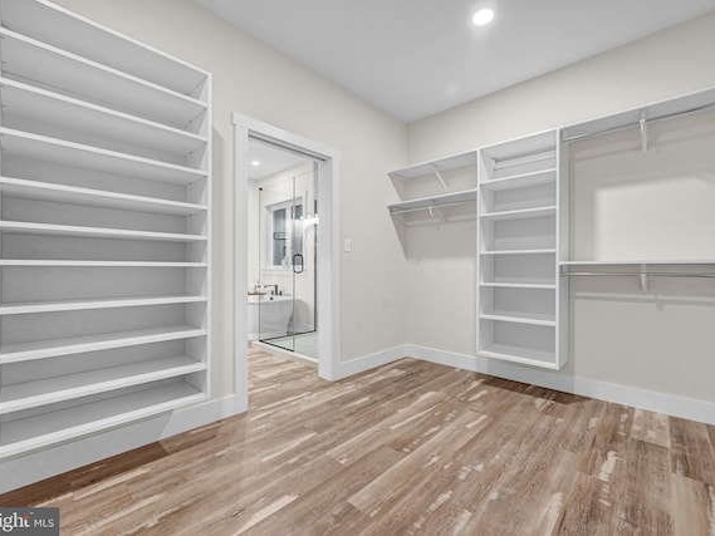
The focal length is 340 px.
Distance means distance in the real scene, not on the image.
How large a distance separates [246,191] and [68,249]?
3.46ft

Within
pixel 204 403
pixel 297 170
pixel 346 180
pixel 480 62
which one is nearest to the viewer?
pixel 204 403

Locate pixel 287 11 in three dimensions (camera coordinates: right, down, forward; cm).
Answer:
(-46, -170, 225)

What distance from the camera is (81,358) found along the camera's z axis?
186 cm

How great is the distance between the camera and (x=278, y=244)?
503cm

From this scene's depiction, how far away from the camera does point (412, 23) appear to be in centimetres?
230

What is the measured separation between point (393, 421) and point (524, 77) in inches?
119

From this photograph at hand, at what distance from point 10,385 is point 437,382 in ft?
8.94

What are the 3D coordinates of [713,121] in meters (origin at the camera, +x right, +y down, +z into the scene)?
(2.30, -0.95, 2.05)

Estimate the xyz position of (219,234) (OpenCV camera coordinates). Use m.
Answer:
(-0.93, -0.23, 2.33)

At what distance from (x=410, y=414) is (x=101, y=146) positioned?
2.48 meters

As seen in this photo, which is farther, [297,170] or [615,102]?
[297,170]

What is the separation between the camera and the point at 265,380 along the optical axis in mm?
3097

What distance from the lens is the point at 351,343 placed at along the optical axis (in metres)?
3.24

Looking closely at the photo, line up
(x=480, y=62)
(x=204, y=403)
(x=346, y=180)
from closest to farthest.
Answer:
(x=204, y=403) → (x=480, y=62) → (x=346, y=180)

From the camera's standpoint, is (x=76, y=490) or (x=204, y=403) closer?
(x=76, y=490)

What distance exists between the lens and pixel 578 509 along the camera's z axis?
139 centimetres

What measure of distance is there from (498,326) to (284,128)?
101 inches

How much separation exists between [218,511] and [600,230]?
9.80 ft

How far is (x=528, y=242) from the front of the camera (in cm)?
288

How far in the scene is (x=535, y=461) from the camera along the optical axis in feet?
5.72

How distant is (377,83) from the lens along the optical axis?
308 cm

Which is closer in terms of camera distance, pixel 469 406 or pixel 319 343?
pixel 469 406
